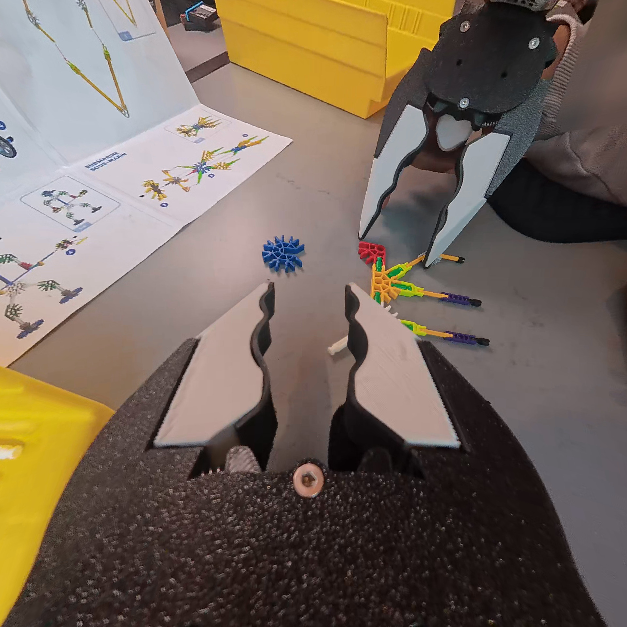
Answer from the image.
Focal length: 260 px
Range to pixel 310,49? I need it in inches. Approximately 13.7 inches.
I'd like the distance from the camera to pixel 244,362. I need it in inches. Approximately 3.3 inches.
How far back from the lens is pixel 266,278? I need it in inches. Approximately 8.5 inches.
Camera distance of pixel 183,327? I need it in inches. Approximately 7.4 inches.
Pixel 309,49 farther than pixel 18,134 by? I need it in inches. Approximately 4.5 inches.
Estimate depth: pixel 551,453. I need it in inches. Approximately 6.4 inches.
